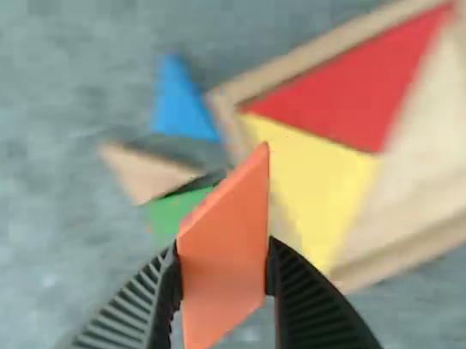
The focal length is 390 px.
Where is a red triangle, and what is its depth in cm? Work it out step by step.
Pixel: (361, 90)
Endpoints: (345, 54), (386, 133)
Span in pixels = sqrt((386 - 345)^2 + (133 - 54)^2) = 89 px
True span ≈ 3.8 cm
Distance = focal length * true span / span in pixels = 390 * 3.8 / 89 = 16.7 cm
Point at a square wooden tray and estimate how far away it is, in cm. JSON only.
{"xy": [423, 245], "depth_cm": 18.6}
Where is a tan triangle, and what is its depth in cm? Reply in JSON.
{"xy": [142, 171], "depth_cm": 18.0}
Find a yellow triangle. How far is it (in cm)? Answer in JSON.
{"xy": [319, 185], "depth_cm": 17.6}
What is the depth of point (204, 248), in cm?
11.9
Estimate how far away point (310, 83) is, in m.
0.17
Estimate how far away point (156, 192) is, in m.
0.18
